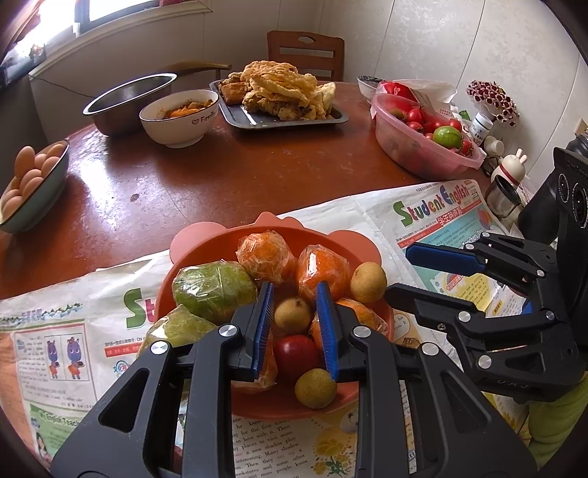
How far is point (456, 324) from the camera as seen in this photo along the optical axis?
0.085 metres

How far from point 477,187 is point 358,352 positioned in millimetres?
397

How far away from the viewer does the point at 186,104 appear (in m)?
0.276

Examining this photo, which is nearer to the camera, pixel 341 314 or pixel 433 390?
pixel 433 390

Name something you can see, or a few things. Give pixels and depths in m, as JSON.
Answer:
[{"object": "newspaper-covered desk", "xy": [221, 177], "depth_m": 0.241}, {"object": "orange bowl", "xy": [221, 239], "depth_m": 0.161}]

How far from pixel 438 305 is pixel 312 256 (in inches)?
3.32

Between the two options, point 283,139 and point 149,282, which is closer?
point 149,282

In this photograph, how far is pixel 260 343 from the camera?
0.078m

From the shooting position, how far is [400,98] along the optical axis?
338 millimetres

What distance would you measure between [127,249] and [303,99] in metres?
0.314

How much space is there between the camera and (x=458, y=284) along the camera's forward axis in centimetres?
19.3

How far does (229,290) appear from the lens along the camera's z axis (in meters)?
0.125

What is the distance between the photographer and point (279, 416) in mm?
96

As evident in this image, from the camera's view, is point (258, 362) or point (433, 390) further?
point (258, 362)

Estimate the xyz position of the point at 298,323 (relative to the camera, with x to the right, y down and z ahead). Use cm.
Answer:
(0.3, 5.5, 13.4)

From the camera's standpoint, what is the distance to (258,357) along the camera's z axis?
2.81 inches

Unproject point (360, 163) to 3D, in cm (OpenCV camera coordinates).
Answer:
(9.2, -10.0, 29.4)

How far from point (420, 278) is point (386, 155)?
21.1 cm
